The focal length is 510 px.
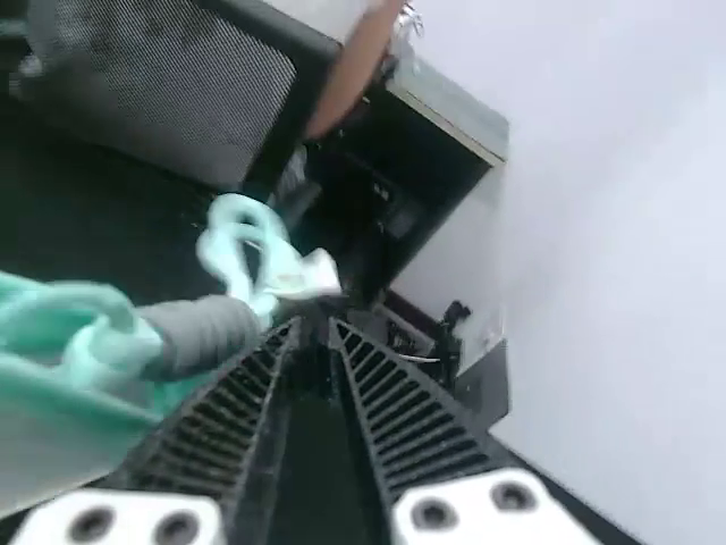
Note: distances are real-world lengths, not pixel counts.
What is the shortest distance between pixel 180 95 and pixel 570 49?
1.089 meters

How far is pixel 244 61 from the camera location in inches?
18.11

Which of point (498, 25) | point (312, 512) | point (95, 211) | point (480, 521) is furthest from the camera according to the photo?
point (498, 25)

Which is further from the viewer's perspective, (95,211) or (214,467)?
(95,211)

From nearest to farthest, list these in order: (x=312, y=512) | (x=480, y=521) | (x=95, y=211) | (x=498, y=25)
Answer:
1. (x=480, y=521)
2. (x=312, y=512)
3. (x=95, y=211)
4. (x=498, y=25)

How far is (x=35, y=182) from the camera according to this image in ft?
1.300

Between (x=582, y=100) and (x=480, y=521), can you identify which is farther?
(x=582, y=100)

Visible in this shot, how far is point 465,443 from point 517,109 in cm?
138.8

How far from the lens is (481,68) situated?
1.329m

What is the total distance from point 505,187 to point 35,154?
1.197 m

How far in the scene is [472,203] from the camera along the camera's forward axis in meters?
1.439

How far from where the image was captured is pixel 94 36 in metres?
0.462

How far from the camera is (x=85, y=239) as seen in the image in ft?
1.246

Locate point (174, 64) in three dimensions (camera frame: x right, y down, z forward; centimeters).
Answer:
(-16.5, -18.1, 46.7)

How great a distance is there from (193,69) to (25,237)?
0.211m

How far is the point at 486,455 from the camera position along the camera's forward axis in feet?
0.288

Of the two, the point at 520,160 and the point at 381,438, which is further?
the point at 520,160

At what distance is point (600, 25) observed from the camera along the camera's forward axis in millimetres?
1218

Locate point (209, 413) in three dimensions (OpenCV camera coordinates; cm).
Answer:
(-2.8, 2.9, 10.0)

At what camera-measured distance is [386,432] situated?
9.4cm

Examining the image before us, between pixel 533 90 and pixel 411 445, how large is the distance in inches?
54.60

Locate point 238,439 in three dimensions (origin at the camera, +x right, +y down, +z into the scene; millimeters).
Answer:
(-21, 32, 93)
